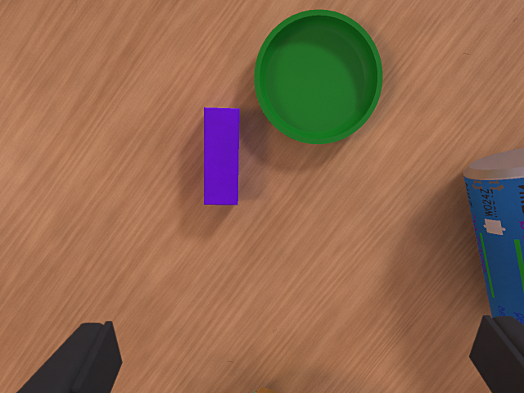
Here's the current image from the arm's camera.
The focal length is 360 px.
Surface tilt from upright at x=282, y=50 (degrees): 89
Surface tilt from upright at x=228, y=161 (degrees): 90
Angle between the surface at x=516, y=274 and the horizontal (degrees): 62
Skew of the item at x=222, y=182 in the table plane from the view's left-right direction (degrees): 89
